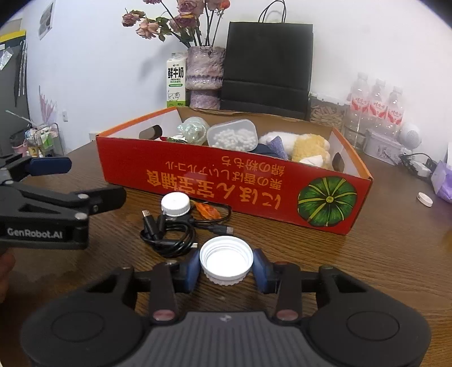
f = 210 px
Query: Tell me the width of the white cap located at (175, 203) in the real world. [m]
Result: 0.030
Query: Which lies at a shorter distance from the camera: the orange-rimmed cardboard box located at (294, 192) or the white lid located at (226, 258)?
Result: white lid
